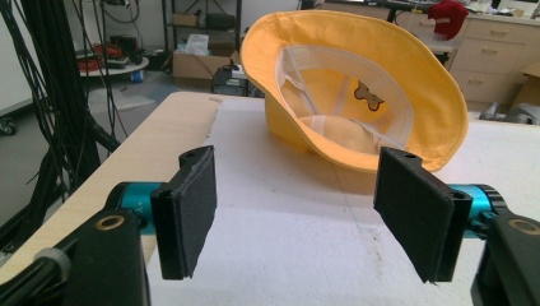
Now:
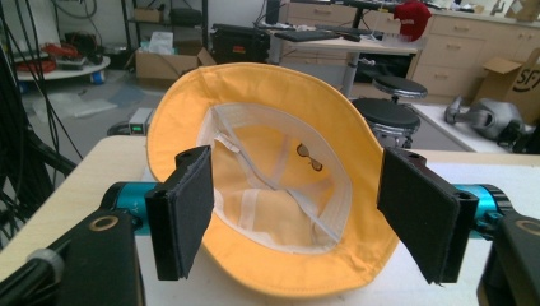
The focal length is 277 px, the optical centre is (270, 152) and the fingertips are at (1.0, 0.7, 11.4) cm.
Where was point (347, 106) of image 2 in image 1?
[410, 39]
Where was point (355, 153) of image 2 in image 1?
[417, 78]
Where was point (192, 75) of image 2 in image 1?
[270, 18]
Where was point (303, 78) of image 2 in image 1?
[367, 20]
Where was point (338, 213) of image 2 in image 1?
[400, 131]
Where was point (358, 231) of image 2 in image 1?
[421, 141]
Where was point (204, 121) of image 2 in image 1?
[278, 58]
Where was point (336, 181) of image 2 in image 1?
[396, 111]
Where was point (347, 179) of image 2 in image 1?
[408, 104]
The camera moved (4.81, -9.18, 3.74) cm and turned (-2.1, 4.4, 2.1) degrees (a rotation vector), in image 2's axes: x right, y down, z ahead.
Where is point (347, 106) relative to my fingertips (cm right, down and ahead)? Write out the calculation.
In image 1: (410, 39)
Lens distortion: small
Corrected for the turn = (410, 39) rotated by (2.1, -4.4, -2.1) degrees = (382, 27)
Shift in y = 27 - 106 = -79 px
Pixels from centre = 27 - 152 = -125 px
Depth = (focal length · move down - pixels from centre · move ahead) / shift = (277 · (-9.18) - (-125) · 3.74) / (-79) = (-2542.86 - (-467.5)) / (-79) = -2075.36 / (-79) = 26.3 cm
Right of the camera = (x - centre x) · depth / focal length = (347 - 270) · 26.3 / 277 = 7.3 cm
Down from the camera = (y - centre y) · depth / focal length = (106 - 152) · 26.3 / 277 = -4.4 cm
Offset = (right, down, depth) - fingertips = (7.3, -4.4, 26.3) - (1.0, 0.7, 11.4) = (6.3, -5.1, 14.9) cm
Would closing now pinch that exact spot? no
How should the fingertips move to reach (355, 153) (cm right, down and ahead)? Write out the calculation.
In image 1: (417, 78)
Lens distortion: small
Corrected for the turn = (417, 78) rotated by (2.1, -4.4, -2.1) degrees = (389, 65)
Shift in y = 65 - 153 = -88 px
Pixels from centre = 65 - 152 = -87 px
Depth = (focal length · move down - pixels from centre · move ahead) / shift = (277 · (-9.18) - (-87) · 3.74) / (-88) = (-2542.86 - (-325.38)) / (-88) = -2217.48 / (-88) = 25.2 cm
Right of the camera = (x - centre x) · depth / focal length = (355 - 270) · 25.2 / 277 = 7.7 cm
Down from the camera = (y - centre y) · depth / focal length = (153 - 152) · 25.2 / 277 = 0.1 cm
Offset = (right, down, depth) - fingertips = (7.7, 0.1, 25.2) - (1.0, 0.7, 11.4) = (6.7, -0.6, 13.8) cm
Would closing now pinch that exact spot? no
